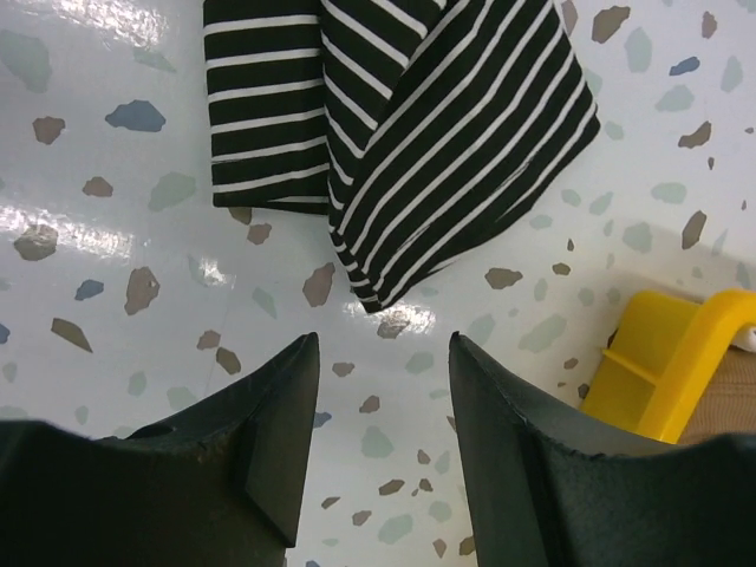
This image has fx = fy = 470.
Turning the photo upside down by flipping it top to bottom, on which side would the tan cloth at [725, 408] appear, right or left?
Right
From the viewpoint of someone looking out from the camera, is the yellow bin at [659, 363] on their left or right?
Right
